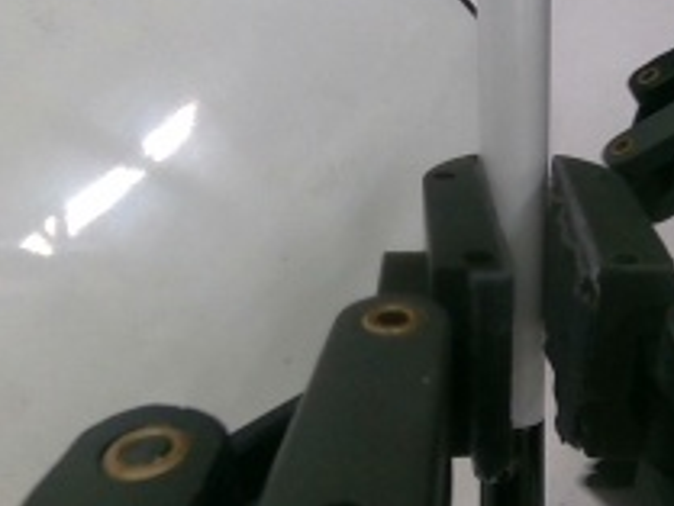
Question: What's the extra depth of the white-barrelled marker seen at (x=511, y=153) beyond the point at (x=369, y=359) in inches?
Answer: About 1.3 inches.

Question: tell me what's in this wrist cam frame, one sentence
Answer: A black two-jaw gripper with brass-coloured bushings has a white cylindrical object between its jaws, over a glossy pale surface with a bright light reflection on the left.

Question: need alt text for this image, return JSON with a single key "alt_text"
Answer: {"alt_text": "Close-up of black robot gripper jaws around a white rod-like object above a shiny off-white surface"}

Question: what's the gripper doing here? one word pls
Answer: Gripping

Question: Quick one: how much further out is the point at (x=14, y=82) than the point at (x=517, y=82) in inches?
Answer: 3.2 inches.

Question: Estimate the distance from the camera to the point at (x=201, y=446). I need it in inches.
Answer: Estimated at 2.6 inches.

